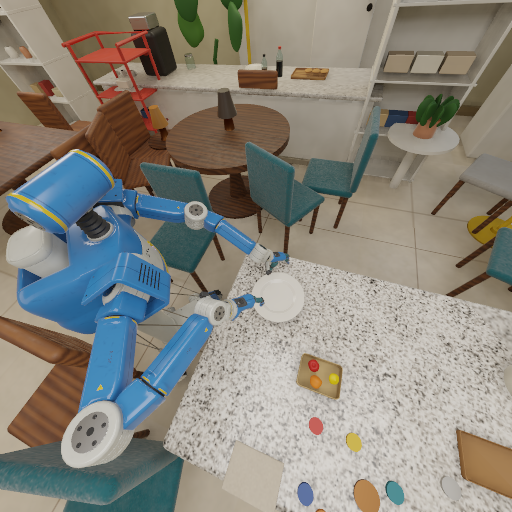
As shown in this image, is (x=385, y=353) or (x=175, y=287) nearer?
(x=385, y=353)

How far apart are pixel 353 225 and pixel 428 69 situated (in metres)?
1.418

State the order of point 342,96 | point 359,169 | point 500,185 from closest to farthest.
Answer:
point 359,169 < point 500,185 < point 342,96

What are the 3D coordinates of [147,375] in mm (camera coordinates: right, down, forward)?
(-239, 264, 461)

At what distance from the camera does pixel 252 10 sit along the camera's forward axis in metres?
2.676

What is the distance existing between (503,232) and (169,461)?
2411mm

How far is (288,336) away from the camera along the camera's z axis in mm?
939

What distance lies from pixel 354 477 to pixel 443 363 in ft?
1.786

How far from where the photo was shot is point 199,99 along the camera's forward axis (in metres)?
2.643

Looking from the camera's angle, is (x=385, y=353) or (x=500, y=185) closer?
(x=385, y=353)

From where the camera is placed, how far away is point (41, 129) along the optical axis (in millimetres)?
2219

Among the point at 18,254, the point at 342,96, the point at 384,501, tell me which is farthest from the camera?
the point at 342,96

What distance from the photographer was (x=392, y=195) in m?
2.430

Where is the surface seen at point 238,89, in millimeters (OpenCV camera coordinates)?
(-199, -1893, 2378)

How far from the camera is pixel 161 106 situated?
113.86 inches

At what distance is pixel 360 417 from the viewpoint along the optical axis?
767 millimetres

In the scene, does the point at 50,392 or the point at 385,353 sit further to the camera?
the point at 50,392

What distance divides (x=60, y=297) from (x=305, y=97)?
2.662 meters

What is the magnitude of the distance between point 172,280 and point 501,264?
2469mm

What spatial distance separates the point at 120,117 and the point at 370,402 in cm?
304.5

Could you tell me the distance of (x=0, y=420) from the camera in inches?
58.52

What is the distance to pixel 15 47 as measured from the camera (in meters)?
3.168

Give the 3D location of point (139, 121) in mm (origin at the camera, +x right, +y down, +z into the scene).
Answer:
(-1330, -1535, 2387)
